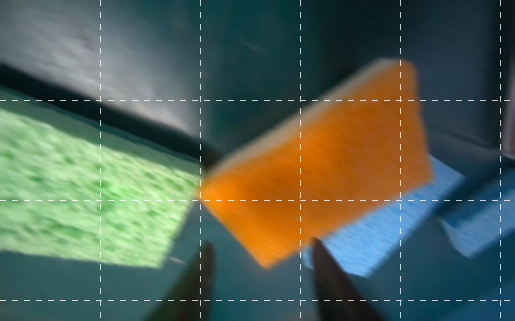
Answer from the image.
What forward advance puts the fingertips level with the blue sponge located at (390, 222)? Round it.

5 cm

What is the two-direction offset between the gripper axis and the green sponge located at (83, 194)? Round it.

left: 8 cm, then up: 3 cm

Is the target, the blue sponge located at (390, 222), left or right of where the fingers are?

right

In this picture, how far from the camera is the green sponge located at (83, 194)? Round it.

8 cm

